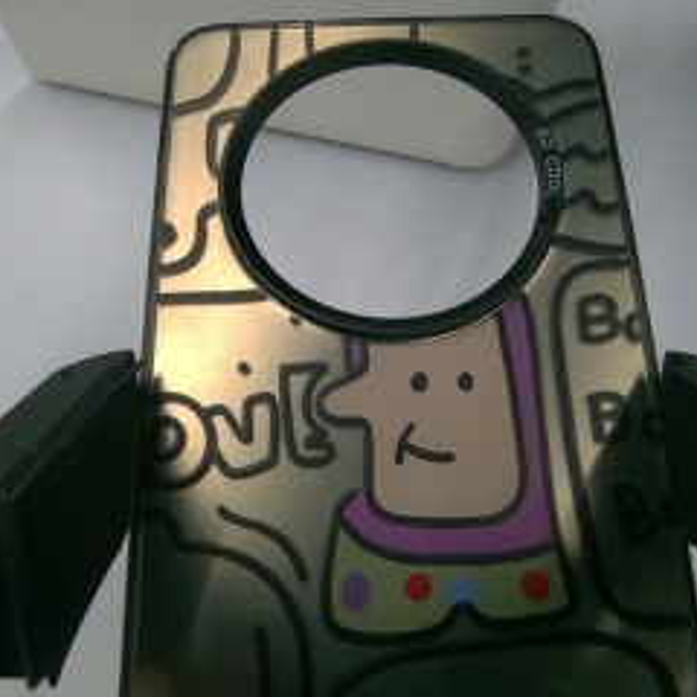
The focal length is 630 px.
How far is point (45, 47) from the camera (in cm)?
31.5
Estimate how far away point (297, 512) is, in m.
0.082
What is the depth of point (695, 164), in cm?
27.6
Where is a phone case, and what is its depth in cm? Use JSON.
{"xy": [408, 538], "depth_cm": 8.0}
